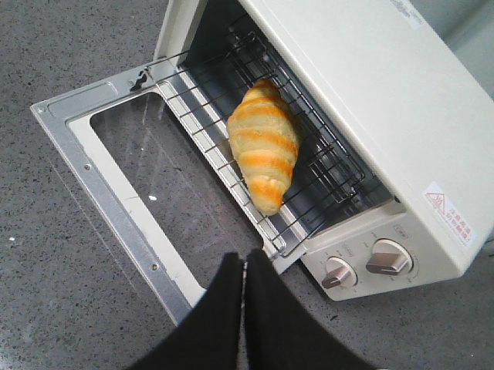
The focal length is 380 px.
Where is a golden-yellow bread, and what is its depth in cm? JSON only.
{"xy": [263, 129], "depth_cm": 38.3}
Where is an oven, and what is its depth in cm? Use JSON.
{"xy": [387, 211], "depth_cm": 32.8}
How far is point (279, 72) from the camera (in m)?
0.537
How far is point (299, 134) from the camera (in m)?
0.405
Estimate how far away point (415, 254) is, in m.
0.314
